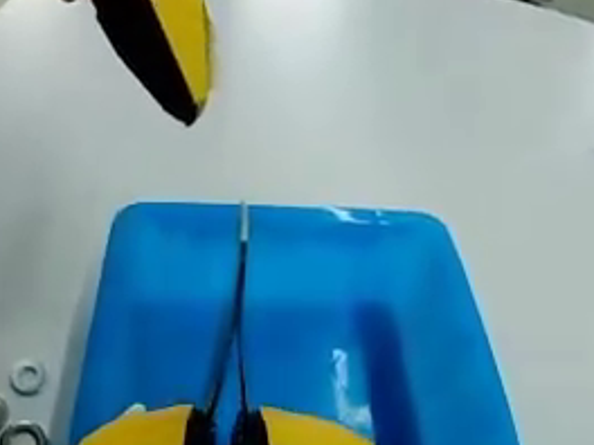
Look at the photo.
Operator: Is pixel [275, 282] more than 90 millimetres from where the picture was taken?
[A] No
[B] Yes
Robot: B
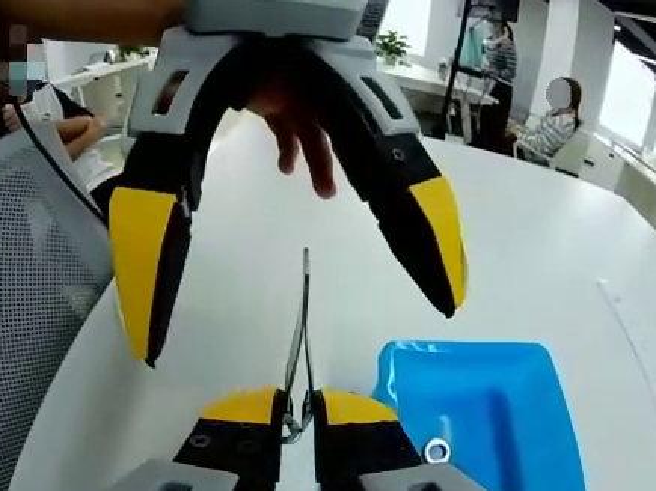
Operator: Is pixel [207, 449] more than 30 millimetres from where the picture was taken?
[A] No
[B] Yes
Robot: B
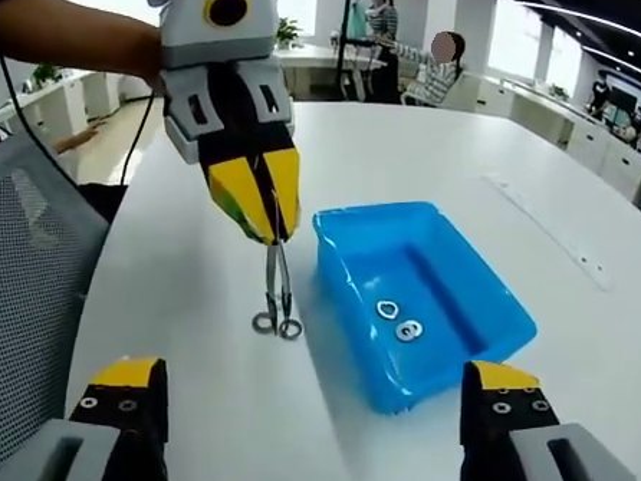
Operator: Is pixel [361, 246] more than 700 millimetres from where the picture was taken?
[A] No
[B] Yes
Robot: A
